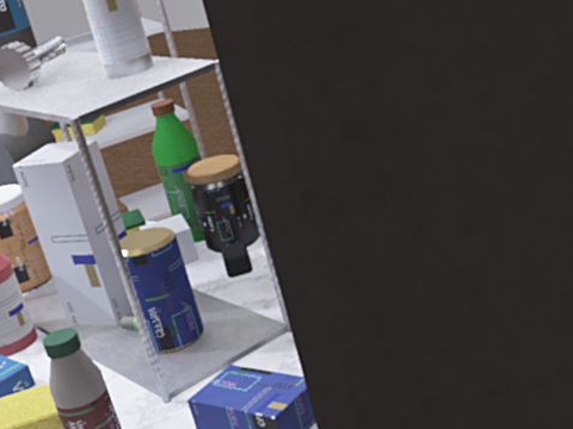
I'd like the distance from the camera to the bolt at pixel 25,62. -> ~43.8 inches.
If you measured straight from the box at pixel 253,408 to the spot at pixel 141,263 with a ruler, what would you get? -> ~9.4 inches.
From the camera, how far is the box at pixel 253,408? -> ~36.7 inches.
